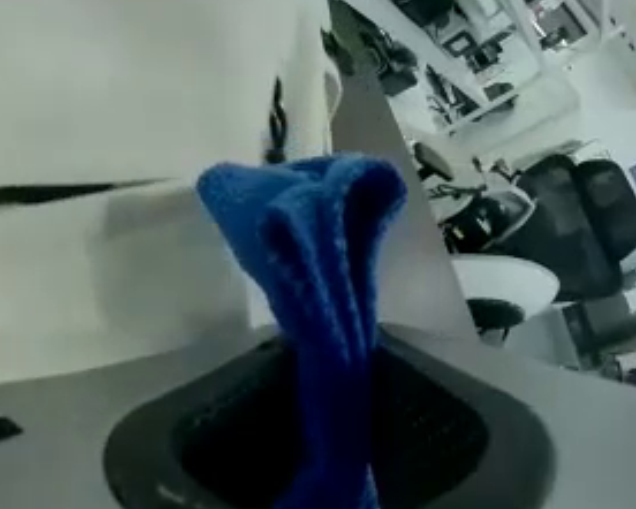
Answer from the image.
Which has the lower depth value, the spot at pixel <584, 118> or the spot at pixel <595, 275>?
the spot at pixel <595, 275>
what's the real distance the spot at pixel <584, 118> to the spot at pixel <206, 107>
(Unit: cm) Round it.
559 centimeters
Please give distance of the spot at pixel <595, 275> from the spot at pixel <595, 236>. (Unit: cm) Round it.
13 centimeters
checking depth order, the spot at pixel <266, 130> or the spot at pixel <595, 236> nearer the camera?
the spot at pixel <266, 130>
